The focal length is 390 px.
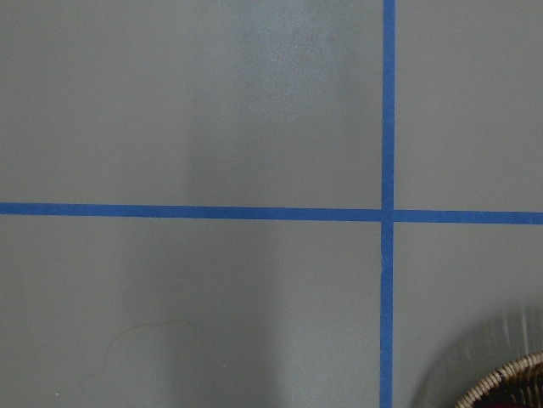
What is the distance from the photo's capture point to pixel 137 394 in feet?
1.056

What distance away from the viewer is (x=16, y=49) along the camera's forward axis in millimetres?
339

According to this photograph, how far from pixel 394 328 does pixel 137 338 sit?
0.211 m

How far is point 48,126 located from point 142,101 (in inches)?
3.31

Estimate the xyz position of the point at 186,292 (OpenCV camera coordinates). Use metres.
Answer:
(-0.071, 0.075, 0.325)

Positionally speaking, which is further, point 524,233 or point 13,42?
point 13,42

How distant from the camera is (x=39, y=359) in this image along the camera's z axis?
12.83 inches

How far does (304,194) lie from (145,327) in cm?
17.2

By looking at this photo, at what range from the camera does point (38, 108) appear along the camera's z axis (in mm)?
336

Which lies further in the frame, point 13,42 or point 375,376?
point 13,42

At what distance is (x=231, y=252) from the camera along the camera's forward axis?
32.5 centimetres

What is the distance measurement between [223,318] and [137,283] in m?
0.077

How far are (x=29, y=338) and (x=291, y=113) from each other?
29.0 centimetres

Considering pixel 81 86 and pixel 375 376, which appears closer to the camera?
pixel 375 376

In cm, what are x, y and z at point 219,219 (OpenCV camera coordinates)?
(-4.4, 1.4, 32.7)

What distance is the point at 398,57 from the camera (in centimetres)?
32.7

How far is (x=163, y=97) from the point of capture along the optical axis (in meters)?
0.333

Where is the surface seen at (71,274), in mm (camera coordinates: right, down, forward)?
(-168, 60, 329)

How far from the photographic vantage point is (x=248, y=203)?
326 mm

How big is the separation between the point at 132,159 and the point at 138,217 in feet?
0.161

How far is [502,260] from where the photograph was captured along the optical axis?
31.6 cm
